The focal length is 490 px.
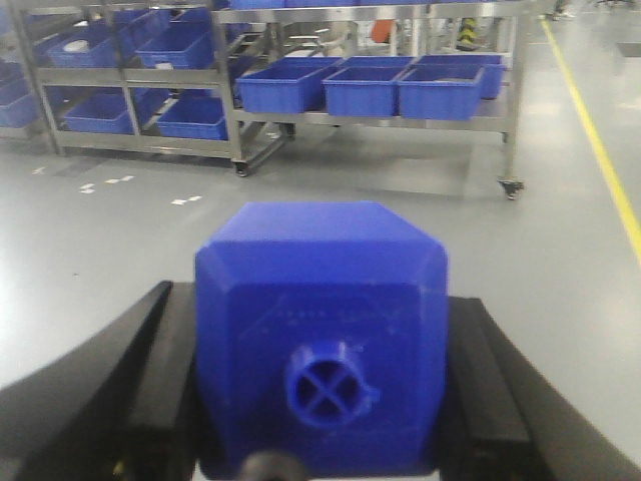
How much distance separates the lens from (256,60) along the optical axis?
2.91 m

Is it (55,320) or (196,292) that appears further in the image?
(55,320)

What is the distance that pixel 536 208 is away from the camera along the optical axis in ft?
7.27

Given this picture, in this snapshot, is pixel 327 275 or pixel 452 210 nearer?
pixel 327 275

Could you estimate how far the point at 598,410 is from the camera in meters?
1.26

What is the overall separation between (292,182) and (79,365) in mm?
2610

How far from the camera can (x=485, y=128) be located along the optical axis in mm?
2254

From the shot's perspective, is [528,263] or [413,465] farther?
[528,263]

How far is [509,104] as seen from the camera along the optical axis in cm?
220.6

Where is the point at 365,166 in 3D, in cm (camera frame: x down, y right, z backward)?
(-28.9, 31.9, -280.3)

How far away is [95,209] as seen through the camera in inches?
100.77

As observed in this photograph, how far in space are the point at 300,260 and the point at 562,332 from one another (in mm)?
1668

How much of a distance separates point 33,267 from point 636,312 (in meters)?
2.25

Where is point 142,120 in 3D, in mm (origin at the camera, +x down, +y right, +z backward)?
(-594, -1014, -3040)

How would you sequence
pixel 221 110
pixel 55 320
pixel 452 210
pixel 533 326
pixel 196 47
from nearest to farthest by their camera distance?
1. pixel 533 326
2. pixel 55 320
3. pixel 452 210
4. pixel 196 47
5. pixel 221 110

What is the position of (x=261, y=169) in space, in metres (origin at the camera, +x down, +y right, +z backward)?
(-0.280, -0.273, -2.880)

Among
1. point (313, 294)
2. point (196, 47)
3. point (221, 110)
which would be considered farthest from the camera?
point (221, 110)

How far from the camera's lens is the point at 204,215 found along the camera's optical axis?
94.66 inches

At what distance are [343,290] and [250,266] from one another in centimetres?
1.6

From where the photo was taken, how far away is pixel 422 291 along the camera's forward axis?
80mm

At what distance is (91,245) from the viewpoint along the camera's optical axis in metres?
2.23

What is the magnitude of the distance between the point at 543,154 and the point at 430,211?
36.98 inches

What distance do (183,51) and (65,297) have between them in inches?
56.26
